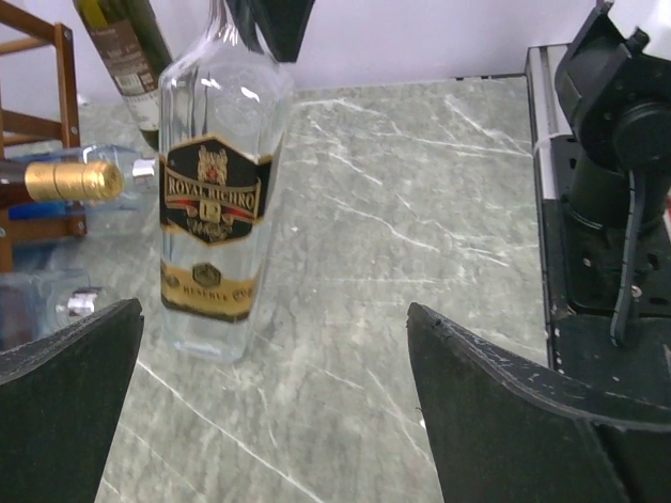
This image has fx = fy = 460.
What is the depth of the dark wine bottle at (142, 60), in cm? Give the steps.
Physical size ≈ 6.9 cm
Edges: (111, 76), (166, 49)
Size in pixels = √((166 - 111)² + (76 - 49)²) = 61 px
Distance from the camera = focal length × physical size / size in pixels = 460 × 6.9 / 61 = 52.0 cm
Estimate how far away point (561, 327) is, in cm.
31.9
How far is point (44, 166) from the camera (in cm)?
34.3
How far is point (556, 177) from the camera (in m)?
0.40
